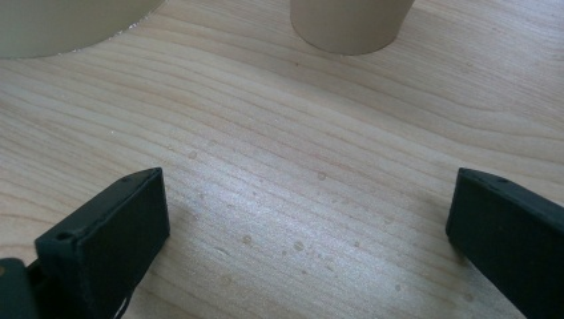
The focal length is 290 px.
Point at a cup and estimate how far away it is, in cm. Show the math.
Pixel: (349, 27)
Opposite edges: (294, 27), (399, 27)
Span in the image = 399 - 294 = 105 px
Physical span ~ 4.7 cm
Depth = focal length * physical span / span in the image = 290 * 4.7 / 105 = 13.0 cm
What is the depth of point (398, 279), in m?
0.091
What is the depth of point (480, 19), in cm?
14.5
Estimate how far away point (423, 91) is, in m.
0.124
